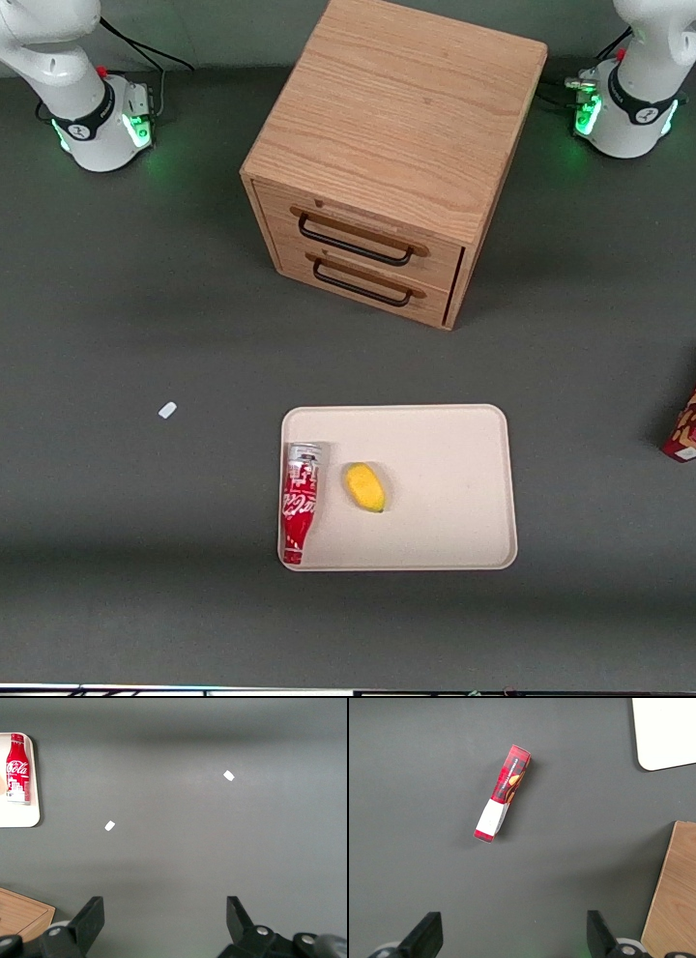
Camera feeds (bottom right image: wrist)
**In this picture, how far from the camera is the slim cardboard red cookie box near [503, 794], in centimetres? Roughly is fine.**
55 centimetres

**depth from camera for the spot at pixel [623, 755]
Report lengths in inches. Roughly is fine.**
24 inches

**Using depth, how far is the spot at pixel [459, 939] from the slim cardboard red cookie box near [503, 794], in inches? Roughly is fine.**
17 inches

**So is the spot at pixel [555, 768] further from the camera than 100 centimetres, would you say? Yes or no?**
no

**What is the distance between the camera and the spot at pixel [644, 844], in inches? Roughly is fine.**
25 inches

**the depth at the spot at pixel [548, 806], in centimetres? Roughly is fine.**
63 centimetres

